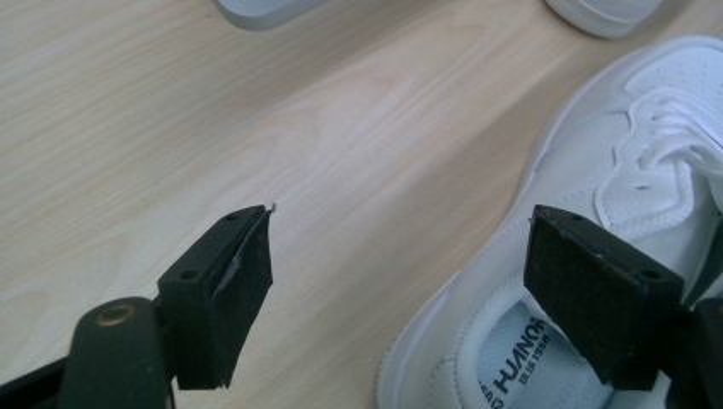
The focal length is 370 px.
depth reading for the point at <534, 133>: 23 centimeters.
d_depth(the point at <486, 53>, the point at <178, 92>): 3 centimeters.
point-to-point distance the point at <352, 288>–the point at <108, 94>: 17 centimeters.
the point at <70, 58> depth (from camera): 21 centimeters.
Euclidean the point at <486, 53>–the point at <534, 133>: 6 centimeters.
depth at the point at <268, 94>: 22 centimeters.
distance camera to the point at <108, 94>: 20 centimeters.
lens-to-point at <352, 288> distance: 19 centimeters.
